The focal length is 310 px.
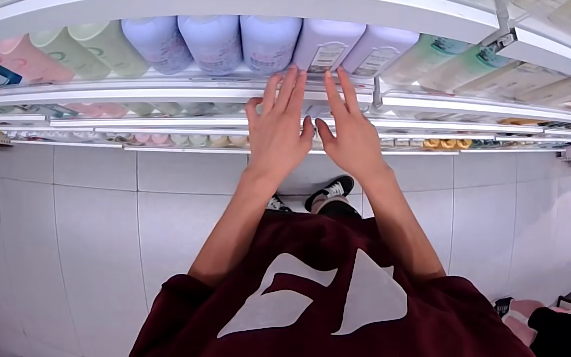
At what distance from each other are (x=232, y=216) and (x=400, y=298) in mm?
252

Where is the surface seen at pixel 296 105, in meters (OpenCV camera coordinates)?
(0.015, -0.106, 0.433)

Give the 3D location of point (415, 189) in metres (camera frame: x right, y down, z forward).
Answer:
(0.777, 0.079, 1.714)

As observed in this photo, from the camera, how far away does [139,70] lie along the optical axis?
46.8 centimetres

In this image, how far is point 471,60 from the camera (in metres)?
0.355

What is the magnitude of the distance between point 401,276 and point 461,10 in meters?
0.333

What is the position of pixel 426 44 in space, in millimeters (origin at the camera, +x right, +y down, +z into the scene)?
(185, -171, 341)

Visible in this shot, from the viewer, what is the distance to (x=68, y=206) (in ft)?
4.591

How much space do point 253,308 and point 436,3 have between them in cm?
32.8

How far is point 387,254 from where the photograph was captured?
43.3cm

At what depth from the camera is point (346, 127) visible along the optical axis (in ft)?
1.431

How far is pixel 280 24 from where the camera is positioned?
0.320 metres

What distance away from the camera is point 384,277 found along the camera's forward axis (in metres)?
0.312

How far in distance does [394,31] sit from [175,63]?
32.0 cm

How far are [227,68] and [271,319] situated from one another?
0.354m

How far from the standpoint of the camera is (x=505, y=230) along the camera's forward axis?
166.4 centimetres

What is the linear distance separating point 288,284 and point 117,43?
0.389m

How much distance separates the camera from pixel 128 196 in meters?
1.464
